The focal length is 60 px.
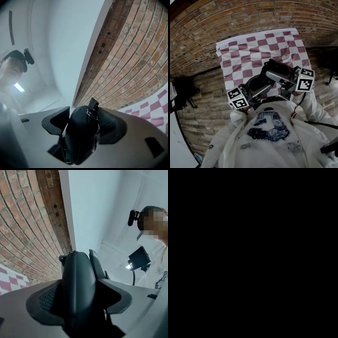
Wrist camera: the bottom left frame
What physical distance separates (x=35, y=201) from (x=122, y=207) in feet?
6.331

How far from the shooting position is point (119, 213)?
139.9 centimetres

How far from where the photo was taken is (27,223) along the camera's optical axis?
0.293 meters

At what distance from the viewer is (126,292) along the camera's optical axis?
0.207ft

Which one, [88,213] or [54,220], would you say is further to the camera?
[88,213]

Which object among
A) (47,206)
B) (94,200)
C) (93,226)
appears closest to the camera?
(47,206)

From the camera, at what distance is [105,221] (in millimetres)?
1241

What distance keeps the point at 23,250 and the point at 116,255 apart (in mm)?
2723

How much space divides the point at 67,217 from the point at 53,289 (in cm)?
58.4

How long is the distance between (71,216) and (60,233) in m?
0.246

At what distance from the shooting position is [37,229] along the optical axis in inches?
15.33

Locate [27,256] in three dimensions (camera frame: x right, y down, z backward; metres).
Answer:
(-0.505, 0.029, -0.417)

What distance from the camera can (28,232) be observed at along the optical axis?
33.4 centimetres

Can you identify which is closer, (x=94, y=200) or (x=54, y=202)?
(x=54, y=202)

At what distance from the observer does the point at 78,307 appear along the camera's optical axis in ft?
0.215

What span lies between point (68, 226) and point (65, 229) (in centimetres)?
7.5

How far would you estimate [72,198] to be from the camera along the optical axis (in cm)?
33.6

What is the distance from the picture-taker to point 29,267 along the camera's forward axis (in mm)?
490

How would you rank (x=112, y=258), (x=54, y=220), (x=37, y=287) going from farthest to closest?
(x=112, y=258), (x=54, y=220), (x=37, y=287)

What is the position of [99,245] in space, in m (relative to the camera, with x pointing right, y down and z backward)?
(0.525, -0.279, -2.112)

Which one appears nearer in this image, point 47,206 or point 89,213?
point 47,206

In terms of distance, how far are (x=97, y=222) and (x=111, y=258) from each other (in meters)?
2.151

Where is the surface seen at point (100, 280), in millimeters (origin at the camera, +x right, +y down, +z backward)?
(29, 45, -100)
